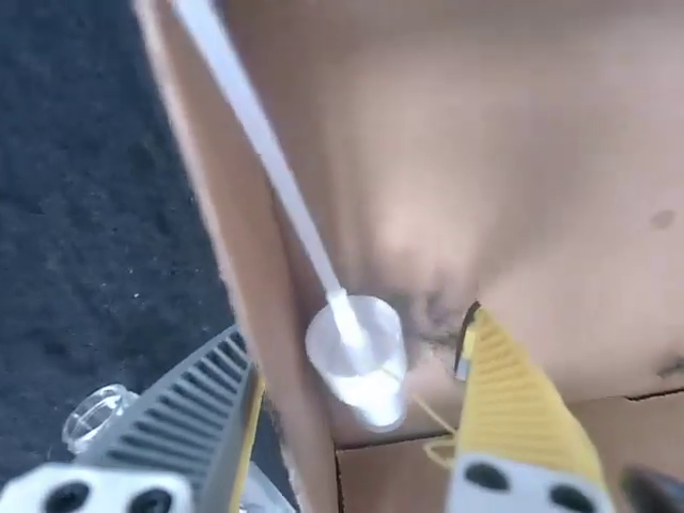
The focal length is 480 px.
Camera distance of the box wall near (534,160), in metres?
Estimated at 0.120 m.
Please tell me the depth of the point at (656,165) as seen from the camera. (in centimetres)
It's roughly 12.1 cm from the lens.
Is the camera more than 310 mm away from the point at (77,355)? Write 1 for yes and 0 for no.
0
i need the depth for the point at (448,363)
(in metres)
About 0.151 m from the camera.
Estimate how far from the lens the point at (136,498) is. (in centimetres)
Estimated at 7.0 cm.
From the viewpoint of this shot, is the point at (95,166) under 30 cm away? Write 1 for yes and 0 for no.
1
